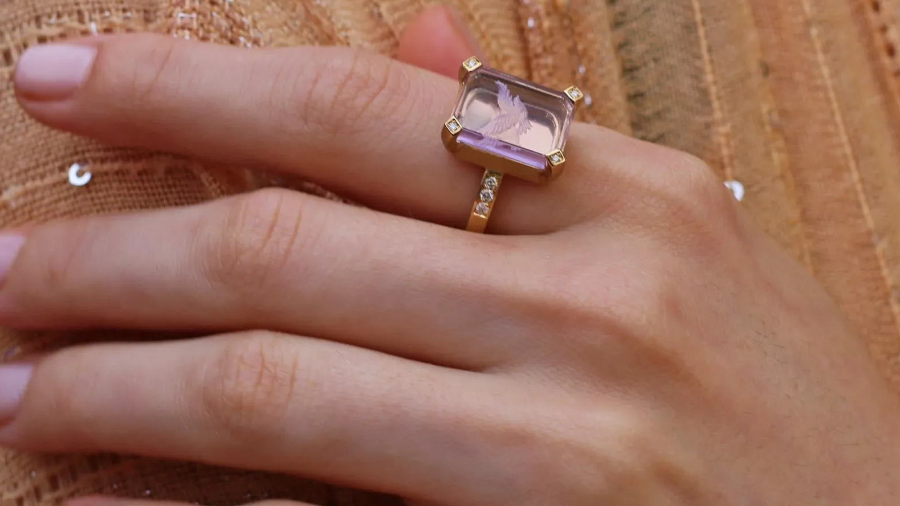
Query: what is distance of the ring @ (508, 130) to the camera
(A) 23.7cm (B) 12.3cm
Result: A
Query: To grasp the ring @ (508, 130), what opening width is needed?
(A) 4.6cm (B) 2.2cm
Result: B
